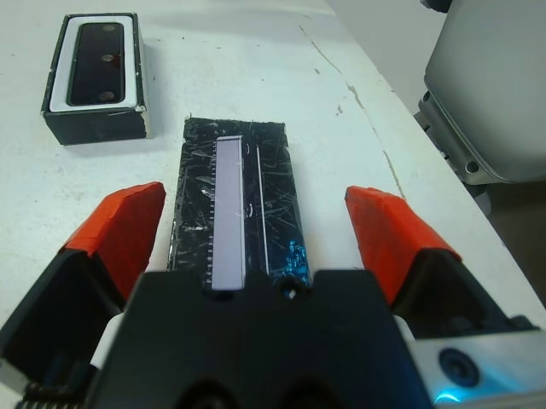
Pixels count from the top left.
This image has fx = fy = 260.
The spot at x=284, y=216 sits 11 centimeters from the camera.
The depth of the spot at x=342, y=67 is 22 centimeters.
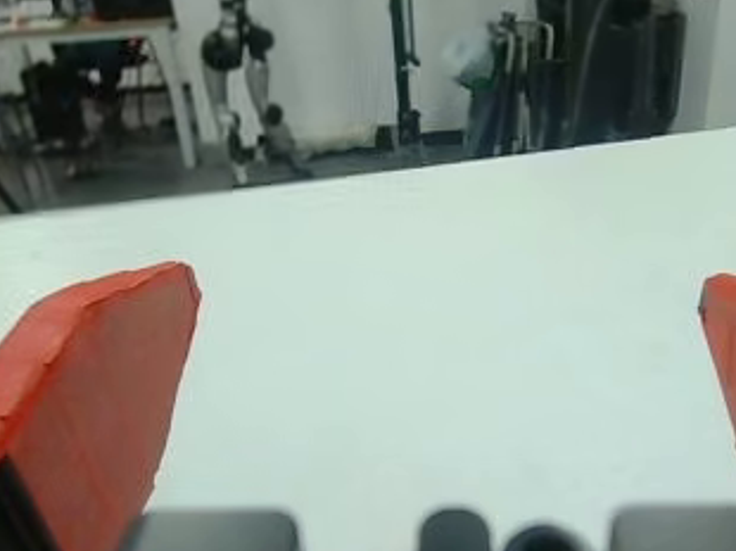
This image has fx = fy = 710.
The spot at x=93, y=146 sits 433 centimeters from the camera.
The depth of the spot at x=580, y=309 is 37 centimeters.
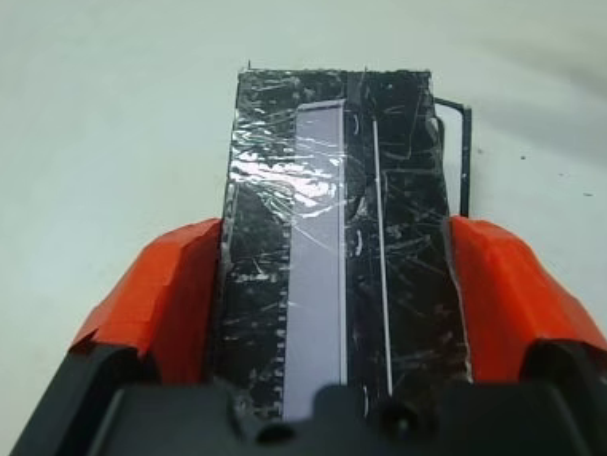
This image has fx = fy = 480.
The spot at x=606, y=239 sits 18 centimeters from the camera.
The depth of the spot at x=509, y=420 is 5 centimeters.
